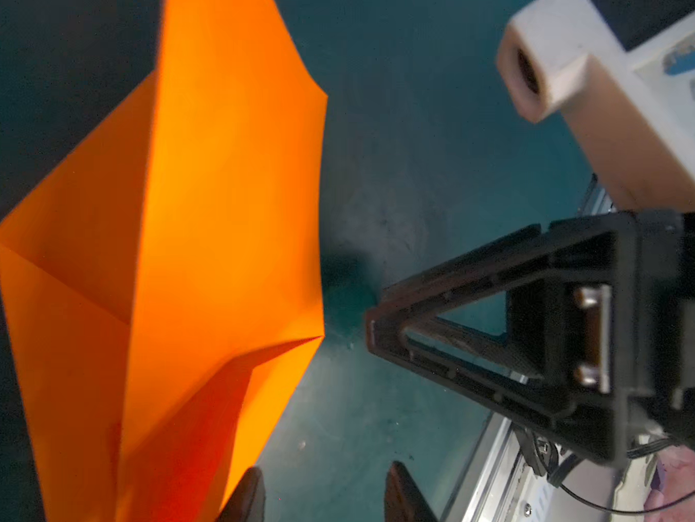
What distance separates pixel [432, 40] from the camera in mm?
222 mm, roughly.

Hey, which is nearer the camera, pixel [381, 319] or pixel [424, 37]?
That would be pixel [381, 319].

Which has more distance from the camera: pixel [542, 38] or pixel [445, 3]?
Pixel [445, 3] is the farther one.

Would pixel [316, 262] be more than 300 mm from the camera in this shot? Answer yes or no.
no

